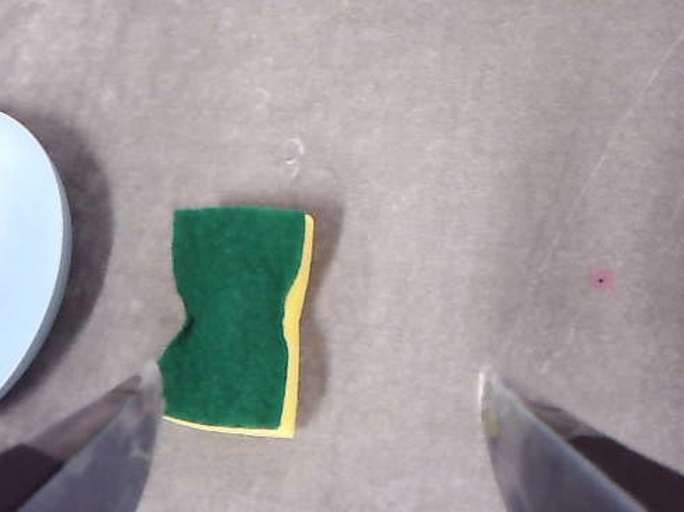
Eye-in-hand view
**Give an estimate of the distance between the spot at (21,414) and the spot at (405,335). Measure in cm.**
20.7

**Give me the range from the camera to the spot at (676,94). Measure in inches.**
11.5

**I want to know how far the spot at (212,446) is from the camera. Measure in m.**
0.300

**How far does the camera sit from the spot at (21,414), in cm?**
33.0

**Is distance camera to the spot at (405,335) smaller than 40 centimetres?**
yes

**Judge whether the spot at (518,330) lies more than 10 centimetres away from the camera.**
yes

